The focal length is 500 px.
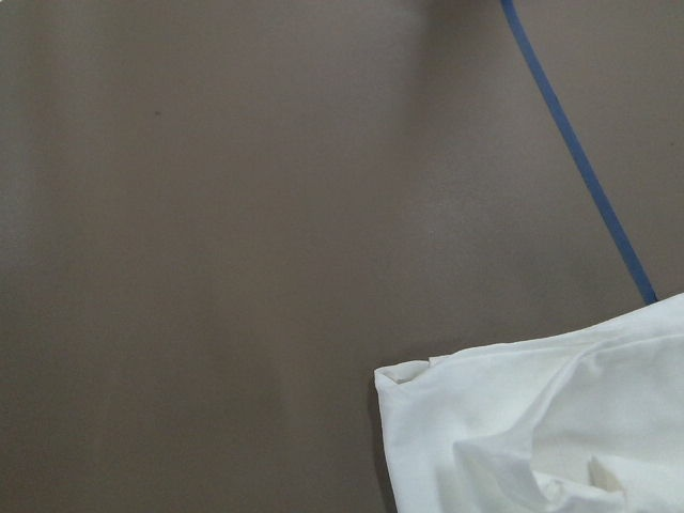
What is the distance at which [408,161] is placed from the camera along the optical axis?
338 mm

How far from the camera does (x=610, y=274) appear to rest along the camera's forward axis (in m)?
0.317

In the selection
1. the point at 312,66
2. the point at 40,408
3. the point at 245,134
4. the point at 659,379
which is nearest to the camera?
the point at 40,408

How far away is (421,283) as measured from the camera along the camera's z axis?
0.306 metres

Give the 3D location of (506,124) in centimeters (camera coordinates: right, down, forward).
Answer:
(11.7, -9.6, 35.5)

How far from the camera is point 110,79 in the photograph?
34.8cm

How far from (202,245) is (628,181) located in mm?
291

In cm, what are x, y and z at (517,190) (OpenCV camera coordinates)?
(11.8, -4.6, 33.5)

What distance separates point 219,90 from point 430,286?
0.201 meters

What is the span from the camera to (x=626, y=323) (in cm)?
30.2

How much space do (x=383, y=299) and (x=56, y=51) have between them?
29.2 centimetres

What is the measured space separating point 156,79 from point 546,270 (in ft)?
0.968

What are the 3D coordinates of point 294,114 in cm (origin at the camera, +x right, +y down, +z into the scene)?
(-3.3, -10.1, 34.7)

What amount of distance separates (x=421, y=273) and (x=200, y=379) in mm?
144

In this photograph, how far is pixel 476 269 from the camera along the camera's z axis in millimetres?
312

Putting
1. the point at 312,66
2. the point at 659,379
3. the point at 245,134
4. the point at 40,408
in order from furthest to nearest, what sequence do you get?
the point at 312,66 > the point at 245,134 > the point at 659,379 > the point at 40,408

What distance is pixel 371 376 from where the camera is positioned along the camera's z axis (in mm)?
283

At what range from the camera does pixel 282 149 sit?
0.336 metres

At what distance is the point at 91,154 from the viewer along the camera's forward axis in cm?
32.5

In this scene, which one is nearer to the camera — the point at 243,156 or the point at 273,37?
the point at 243,156

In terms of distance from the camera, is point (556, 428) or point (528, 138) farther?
point (528, 138)

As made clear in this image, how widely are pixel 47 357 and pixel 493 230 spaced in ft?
0.906

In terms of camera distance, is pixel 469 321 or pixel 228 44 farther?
pixel 228 44
